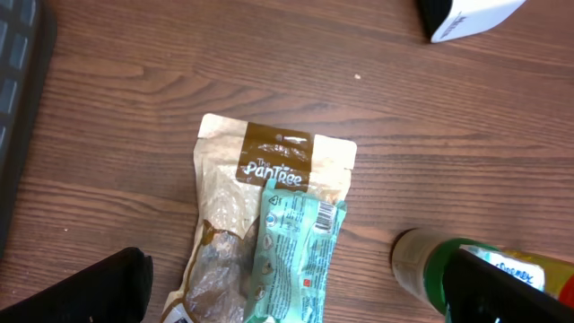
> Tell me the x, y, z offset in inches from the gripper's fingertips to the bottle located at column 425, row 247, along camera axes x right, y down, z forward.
(4.6, 1.5, 6.0)
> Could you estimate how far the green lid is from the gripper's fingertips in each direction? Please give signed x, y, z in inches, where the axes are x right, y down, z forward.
(4.5, 1.7, 5.0)
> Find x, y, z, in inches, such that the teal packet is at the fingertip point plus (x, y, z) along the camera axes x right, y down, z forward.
(0.5, 0.6, 6.2)
